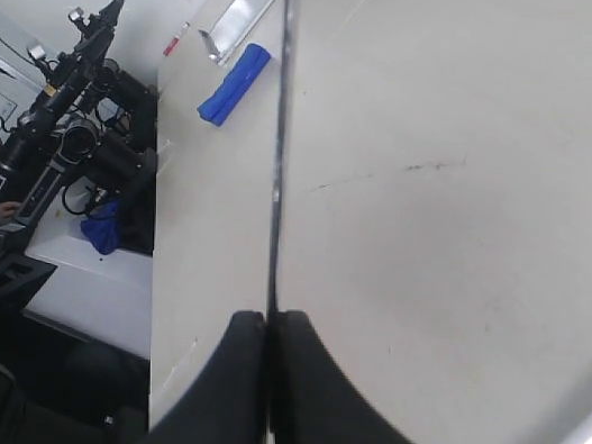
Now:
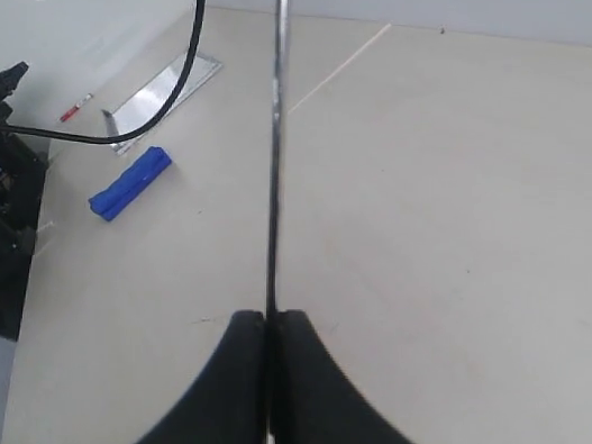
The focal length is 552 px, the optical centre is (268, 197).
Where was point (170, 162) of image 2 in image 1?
[269, 57]
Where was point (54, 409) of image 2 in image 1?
[193, 291]
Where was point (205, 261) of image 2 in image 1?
[315, 134]
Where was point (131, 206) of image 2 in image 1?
[238, 107]
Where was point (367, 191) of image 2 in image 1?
[489, 16]
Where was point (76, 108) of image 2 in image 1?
[176, 39]
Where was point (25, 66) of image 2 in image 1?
[121, 0]
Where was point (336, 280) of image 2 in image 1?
[461, 113]
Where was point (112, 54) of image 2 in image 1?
out of view
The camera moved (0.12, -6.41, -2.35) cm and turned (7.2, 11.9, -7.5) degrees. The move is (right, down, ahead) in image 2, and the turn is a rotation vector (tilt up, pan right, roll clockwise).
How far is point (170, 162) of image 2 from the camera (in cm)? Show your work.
In image 1: (269, 57)
Lens distortion: small
Corrected for the turn = (269, 57) rotated by (-7.2, -11.9, 7.5) degrees = (168, 121)
Disparity in y = 121 - 162 = -41 px
Pixels from centre = 121 - 197 = -76 px
Depth = (focal length * move down - pixels from centre * move ahead) / disparity = (552 * (-6.41) - (-76) * (-2.35)) / (-41) = (-3538.32 - 178.6) / (-41) = -3716.92 / (-41) = 90.7 cm
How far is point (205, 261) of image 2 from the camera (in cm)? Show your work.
In image 1: (315, 134)
Lens distortion: small
Corrected for the turn = (315, 134) rotated by (-7.2, -11.9, 7.5) degrees = (203, 203)
Disparity in y = 203 - 261 = -58 px
Pixels from centre = 203 - 197 = 6 px
Depth = (focal length * move down - pixels from centre * move ahead) / disparity = (552 * (-6.41) - 6 * (-2.35)) / (-58) = (-3538.32 - (-14.1)) / (-58) = -3524.22 / (-58) = 60.8 cm
